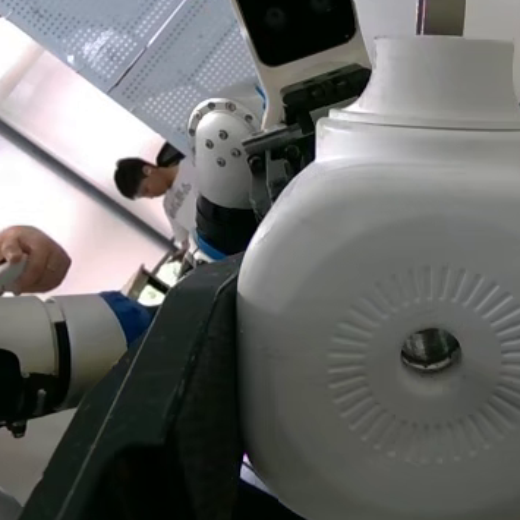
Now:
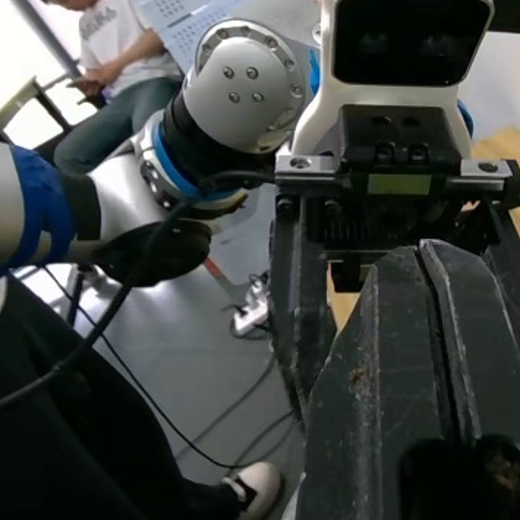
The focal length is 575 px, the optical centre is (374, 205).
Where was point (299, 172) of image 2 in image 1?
moved
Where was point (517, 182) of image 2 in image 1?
moved
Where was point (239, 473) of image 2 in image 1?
out of view
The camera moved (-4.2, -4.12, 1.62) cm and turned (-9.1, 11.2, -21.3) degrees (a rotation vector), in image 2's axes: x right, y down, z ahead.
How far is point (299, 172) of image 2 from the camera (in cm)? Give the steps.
Same point in image 1: it moved, so can't triangulate
Estimated depth ≈ 16.5 cm
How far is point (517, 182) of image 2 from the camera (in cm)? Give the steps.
Same point in image 1: it moved, so can't triangulate
Estimated depth ≈ 17.2 cm
